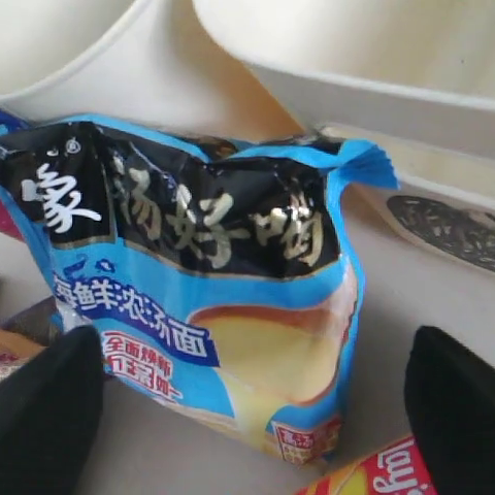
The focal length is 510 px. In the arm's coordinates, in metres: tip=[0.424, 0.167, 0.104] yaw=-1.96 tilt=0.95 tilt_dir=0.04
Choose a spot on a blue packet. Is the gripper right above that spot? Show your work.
Blue packet: pixel (201, 250)
Where the gripper would land: (387, 415)
Error right in the picture ≈ -0.021 m
Error up in the picture ≈ 0.035 m
Picture right, in the arm's axes = (cos(yaw), sin(yaw)) = (cos(-1.96), sin(-1.96)) = (-0.379, -0.925)
Picture up, in the arm's axes = (-sin(yaw), cos(yaw)) = (0.925, -0.379)
Move = error right × picture right + error up × picture up = -0.021 × (-0.379, -0.925) + 0.035 × (0.925, -0.379) = (0.040, 0.006) m
New position = tip + move = (0.424, 0.167) + (0.040, 0.006) = (0.464, 0.173) m
Length of the move = √(0.040² + 0.006²) = 0.040 m
Lined up (within 0.02 m)? 0.040 ≥ 0.02, so no
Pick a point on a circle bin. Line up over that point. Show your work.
Circle bin: pixel (421, 67)
Where the gripper would land: (387, 415)
Error right in the picture ≈ 0.036 m
Error up in the picture ≈ 0.165 m
Picture right, in the arm's axes = (cos(yaw), sin(yaw)) = (cos(-1.96), sin(-1.96)) = (-0.379, -0.925)
Picture up, in the arm's axes = (-sin(yaw), cos(yaw)) = (0.925, -0.379)
Move = error right × picture right + error up × picture up = 0.036 × (-0.379, -0.925) + 0.165 × (0.925, -0.379) = (0.139, -0.096) m
New position = tip + move = (0.424, 0.167) + (0.139, -0.096) = (0.563, 0.071) m
Length of the move = √(0.139² + (-0.096)²) = 0.169 m
Already lined up (within 0.02 m)? 0.169 ≥ 0.02, so no
